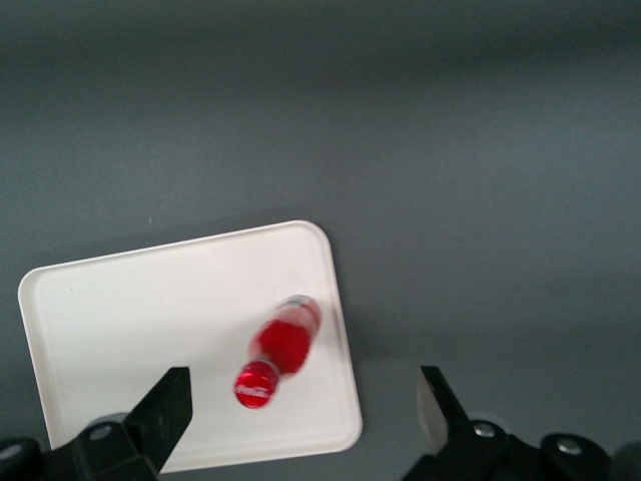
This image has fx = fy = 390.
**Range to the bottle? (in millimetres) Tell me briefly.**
It's about 276 millimeters away.

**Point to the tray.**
(129, 312)

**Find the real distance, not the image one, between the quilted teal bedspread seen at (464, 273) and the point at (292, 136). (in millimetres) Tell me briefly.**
The camera can't see the quilted teal bedspread from here.

